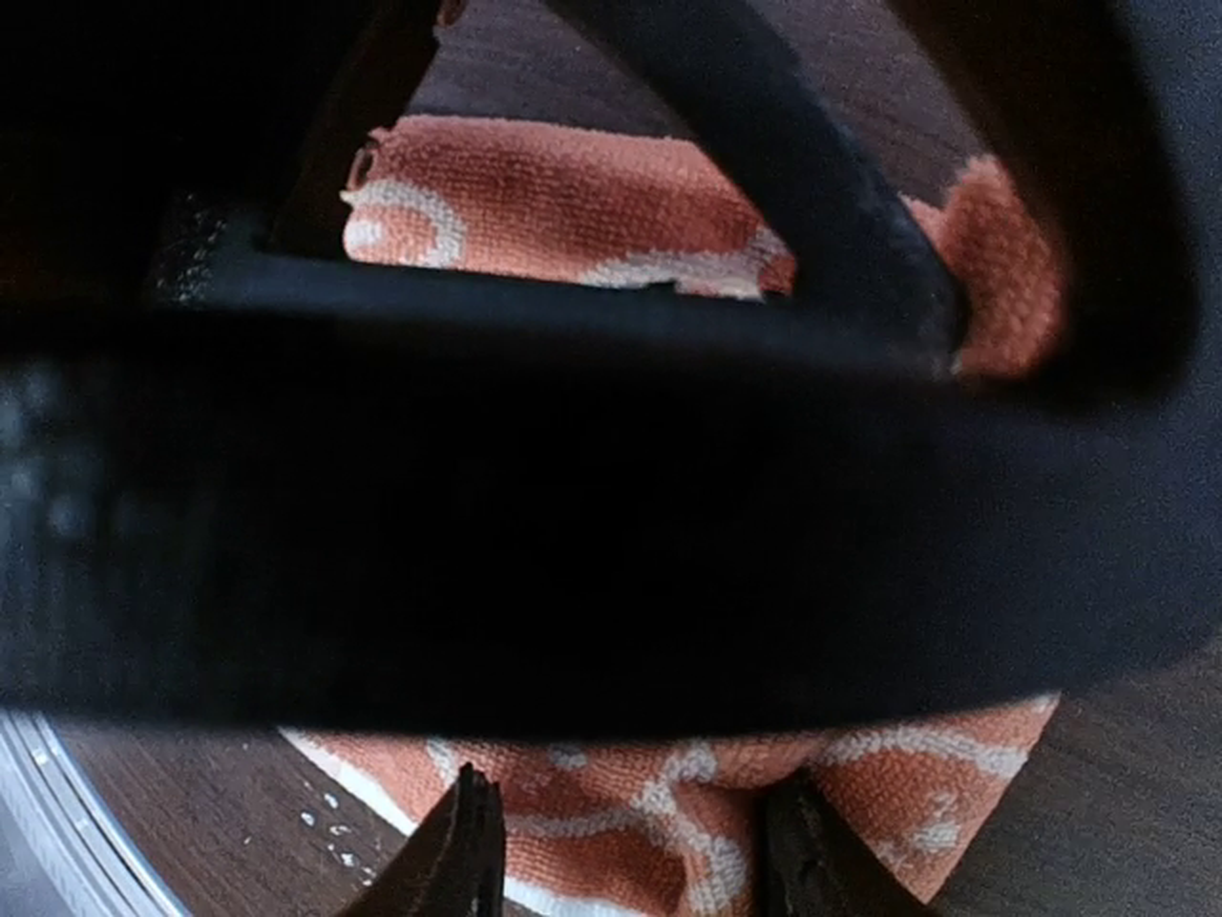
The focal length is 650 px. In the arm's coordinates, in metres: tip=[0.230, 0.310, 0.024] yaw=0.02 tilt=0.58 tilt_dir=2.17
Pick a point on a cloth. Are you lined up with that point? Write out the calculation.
Cloth: at (631, 830)
Going straight down, the gripper lands at: (631, 801)
Offset right in the image ≈ 0.001 m
Offset up in the image ≈ -0.004 m
Image right, in the arm's axes = (cos(yaw), sin(yaw)) = (cos(0.02), sin(0.02)) = (1.000, 0.020)
Image up, in the arm's axes = (-sin(yaw), cos(yaw)) = (-0.020, 1.000)
Move = offset right · image right + offset up · image up = 0.001 · (1.000, 0.020) + (-0.004) · (-0.020, 1.000) = (0.001, -0.004) m
New position = tip + move = (0.230, 0.310) + (0.001, -0.004) = (0.231, 0.306) m
Distance to move = √(0.001² + (-0.004)²) = 0.004 m
Lined up (within 0.02 m)? 0.004 < 0.02, so yes
